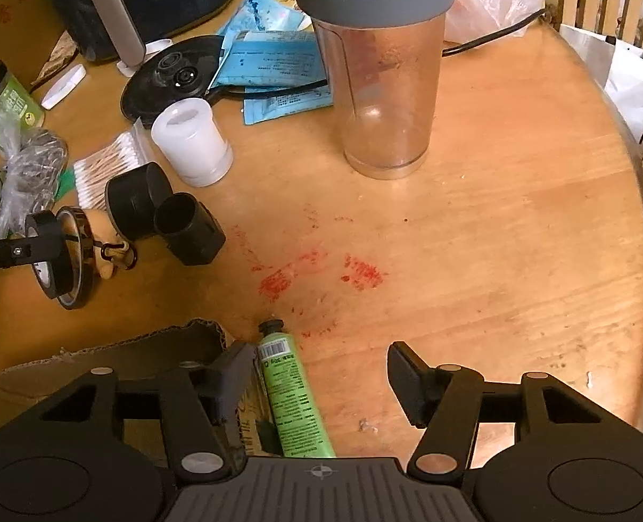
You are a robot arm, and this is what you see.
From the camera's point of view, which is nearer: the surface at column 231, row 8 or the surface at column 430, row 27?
The surface at column 430, row 27
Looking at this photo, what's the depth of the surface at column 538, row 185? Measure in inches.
~11.9 inches
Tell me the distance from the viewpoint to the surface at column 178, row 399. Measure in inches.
~3.1 inches
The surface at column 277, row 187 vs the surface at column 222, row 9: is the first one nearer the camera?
Yes
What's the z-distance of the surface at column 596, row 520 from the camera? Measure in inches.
~1.5 inches
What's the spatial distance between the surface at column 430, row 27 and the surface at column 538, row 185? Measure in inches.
~7.1 inches
